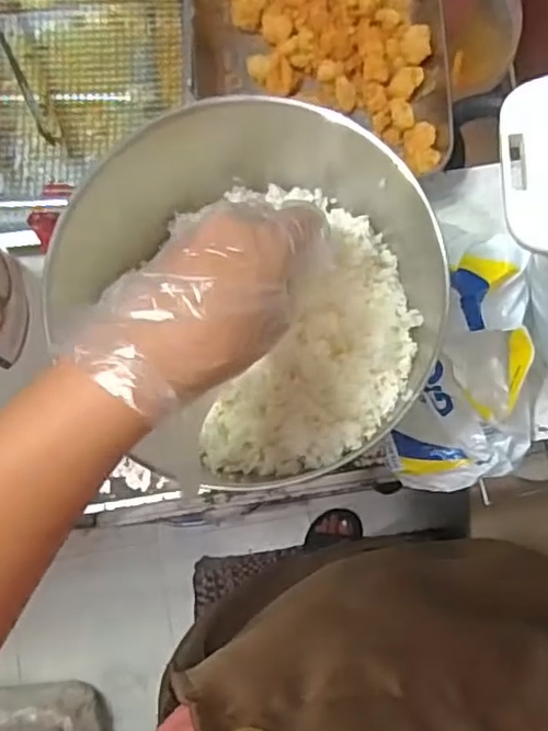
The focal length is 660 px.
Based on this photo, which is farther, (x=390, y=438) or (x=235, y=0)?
(x=235, y=0)

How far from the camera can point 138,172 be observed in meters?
0.484

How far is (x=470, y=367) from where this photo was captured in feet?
1.681

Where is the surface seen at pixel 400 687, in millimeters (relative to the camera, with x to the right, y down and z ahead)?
(44, 113, 217)

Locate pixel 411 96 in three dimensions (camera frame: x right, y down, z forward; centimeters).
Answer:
(11.6, -21.9, 56.3)

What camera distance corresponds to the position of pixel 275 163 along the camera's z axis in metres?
0.492

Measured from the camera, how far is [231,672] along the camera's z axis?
0.231 metres

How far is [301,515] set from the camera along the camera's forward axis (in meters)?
1.319

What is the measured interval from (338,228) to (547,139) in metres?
0.164

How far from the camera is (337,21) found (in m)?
0.574

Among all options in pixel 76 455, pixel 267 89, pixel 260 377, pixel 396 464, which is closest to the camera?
pixel 76 455

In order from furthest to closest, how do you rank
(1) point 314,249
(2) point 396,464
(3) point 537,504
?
1. (3) point 537,504
2. (2) point 396,464
3. (1) point 314,249

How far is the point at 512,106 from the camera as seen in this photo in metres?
0.324

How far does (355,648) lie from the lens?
0.770 ft

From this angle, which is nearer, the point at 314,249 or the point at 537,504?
the point at 314,249

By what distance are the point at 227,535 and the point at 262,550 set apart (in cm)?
7.5

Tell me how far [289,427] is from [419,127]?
0.282m

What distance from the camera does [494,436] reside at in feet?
1.539

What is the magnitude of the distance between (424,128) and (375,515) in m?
0.866

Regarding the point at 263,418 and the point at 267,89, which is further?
the point at 267,89

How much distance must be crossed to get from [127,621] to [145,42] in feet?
3.504

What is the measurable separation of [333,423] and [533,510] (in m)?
0.559

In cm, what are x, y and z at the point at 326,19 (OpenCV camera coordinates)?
(4.7, -28.1, 57.7)
